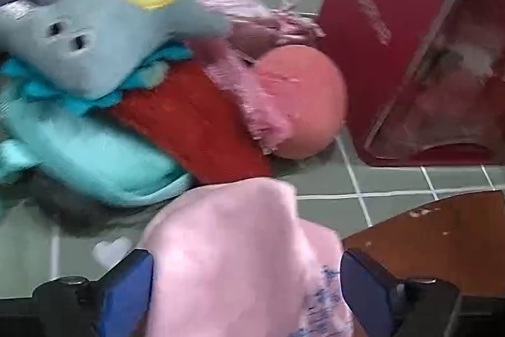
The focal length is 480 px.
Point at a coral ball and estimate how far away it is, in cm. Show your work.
Location: (303, 108)
Endpoints: (292, 45), (317, 153)
Apparent size = sqrt((317 - 292)^2 + (153 - 45)^2) = 111 px
Real size ≈ 5.0 cm
Distance from the camera = focal length * real size / apparent size = 480 * 5.0 / 111 = 21.6 cm
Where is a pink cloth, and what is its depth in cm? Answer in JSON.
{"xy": [245, 282], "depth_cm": 15.5}
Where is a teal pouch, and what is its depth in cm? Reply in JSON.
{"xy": [91, 159], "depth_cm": 17.2}
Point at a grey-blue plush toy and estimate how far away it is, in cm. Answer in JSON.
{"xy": [91, 37], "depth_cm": 16.8}
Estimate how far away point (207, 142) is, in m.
0.19
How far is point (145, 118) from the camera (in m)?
0.18
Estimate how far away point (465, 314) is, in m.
0.09
